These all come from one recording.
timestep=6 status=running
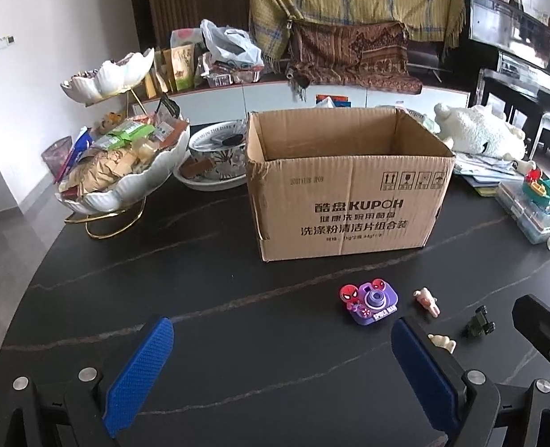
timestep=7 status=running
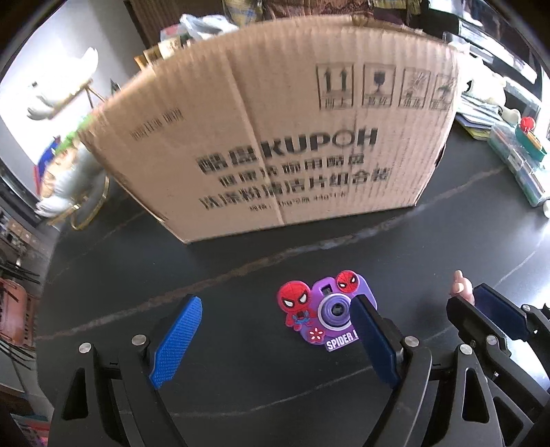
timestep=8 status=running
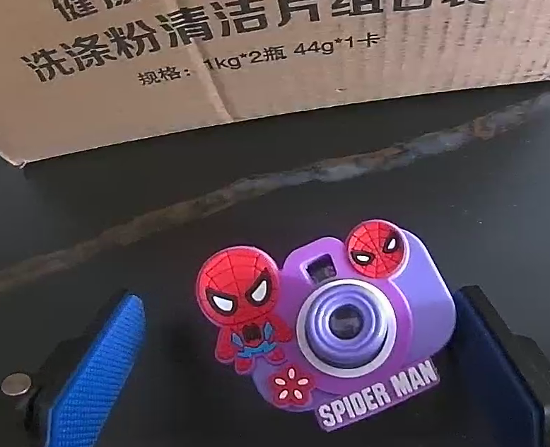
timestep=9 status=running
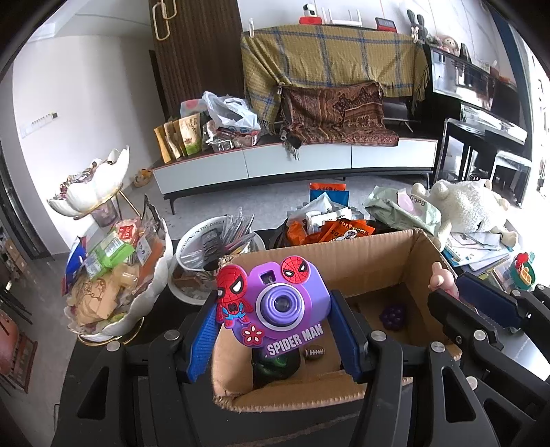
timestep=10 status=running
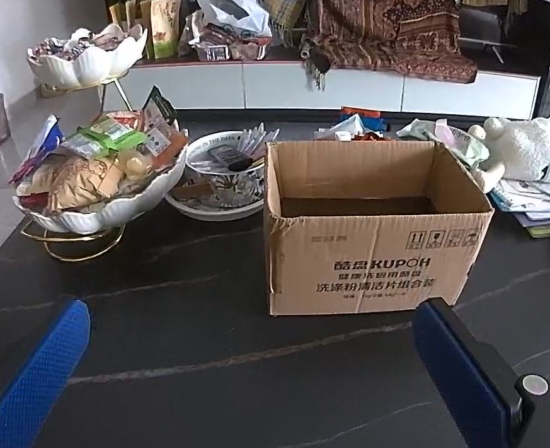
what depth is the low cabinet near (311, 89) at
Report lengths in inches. 58.1 inches
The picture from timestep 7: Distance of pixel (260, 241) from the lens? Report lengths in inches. 7.4 inches
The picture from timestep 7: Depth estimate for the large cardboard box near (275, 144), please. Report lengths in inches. 4.2 inches
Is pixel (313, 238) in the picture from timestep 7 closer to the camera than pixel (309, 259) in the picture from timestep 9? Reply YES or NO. YES
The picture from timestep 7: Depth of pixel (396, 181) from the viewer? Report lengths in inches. 5.4 inches
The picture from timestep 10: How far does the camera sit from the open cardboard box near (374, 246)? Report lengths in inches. 14.8 inches
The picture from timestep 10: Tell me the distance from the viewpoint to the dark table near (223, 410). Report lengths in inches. 14.1 inches
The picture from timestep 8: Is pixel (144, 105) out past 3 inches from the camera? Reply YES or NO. YES
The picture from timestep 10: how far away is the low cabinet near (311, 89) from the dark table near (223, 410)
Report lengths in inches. 52.9 inches
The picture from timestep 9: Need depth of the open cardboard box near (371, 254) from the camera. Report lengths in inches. 8.5 inches
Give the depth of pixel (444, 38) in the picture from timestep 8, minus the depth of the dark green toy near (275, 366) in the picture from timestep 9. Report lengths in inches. -3.5 inches
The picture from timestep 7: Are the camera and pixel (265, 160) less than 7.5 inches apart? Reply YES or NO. YES
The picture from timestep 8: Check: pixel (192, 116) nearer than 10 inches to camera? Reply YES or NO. YES
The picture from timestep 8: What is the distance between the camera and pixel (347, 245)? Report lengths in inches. 4.2 inches
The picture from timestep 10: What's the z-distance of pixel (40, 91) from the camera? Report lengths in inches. 95.5 inches
